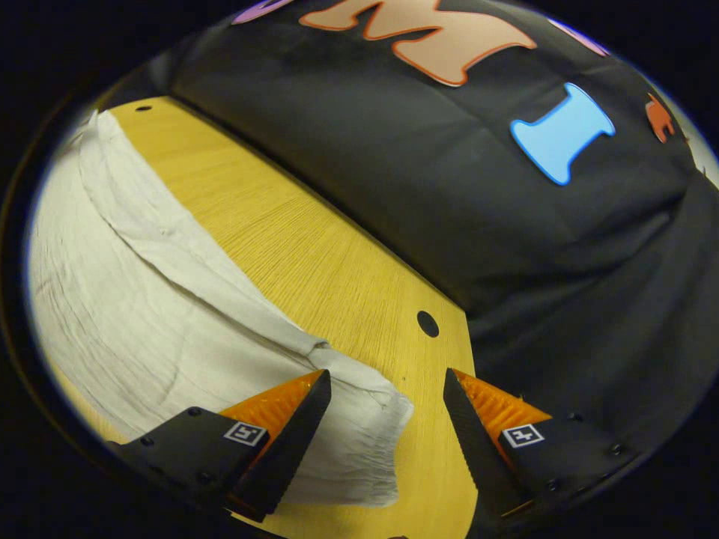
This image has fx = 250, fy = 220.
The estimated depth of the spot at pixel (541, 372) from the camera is 44.9 cm.
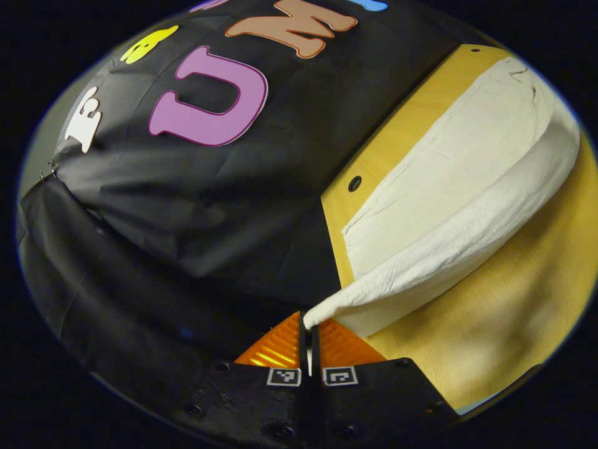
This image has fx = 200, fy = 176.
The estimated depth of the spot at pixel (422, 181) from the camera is 30.2 cm.
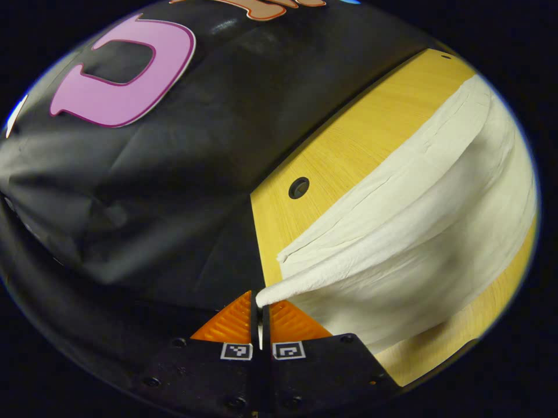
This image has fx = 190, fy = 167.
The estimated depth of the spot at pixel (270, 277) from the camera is 28.9 cm.
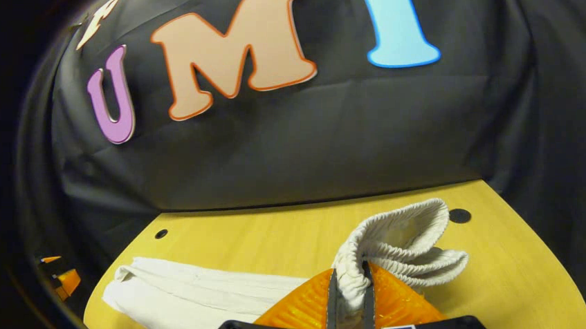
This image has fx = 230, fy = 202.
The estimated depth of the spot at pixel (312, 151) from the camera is 40.3 cm.
